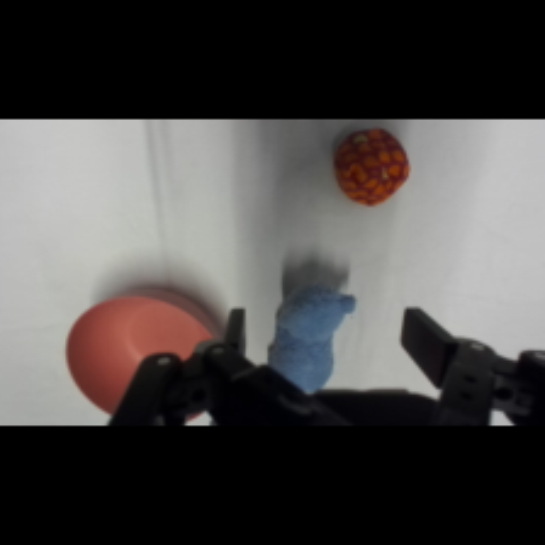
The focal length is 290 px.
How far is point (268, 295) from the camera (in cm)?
35.2
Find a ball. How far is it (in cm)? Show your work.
Pixel: (371, 166)
Endpoints: (344, 139), (395, 191)
Apparent size = √((395 − 344)² + (191 − 139)²) = 73 px
Physical size ≈ 6.6 cm
Depth = focal length × physical size ÷ apparent size = 290 × 6.6 ÷ 73 = 26.2 cm
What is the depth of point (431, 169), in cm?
29.8
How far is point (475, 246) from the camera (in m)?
0.326
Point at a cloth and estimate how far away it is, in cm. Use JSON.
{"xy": [310, 334], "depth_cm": 29.3}
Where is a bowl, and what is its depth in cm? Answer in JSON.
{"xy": [127, 354], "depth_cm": 37.8}
